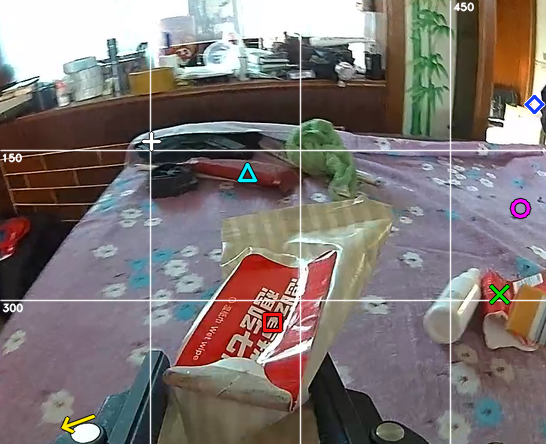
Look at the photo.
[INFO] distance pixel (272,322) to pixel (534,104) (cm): 520.0
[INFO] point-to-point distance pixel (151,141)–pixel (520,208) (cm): 56.6
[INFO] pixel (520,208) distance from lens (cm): 43.8
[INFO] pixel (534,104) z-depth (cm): 375.2
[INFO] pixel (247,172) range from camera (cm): 47.3
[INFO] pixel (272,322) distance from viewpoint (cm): 10.6
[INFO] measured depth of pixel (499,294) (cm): 26.3
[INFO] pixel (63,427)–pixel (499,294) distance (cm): 33.5
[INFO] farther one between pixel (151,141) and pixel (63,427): pixel (151,141)
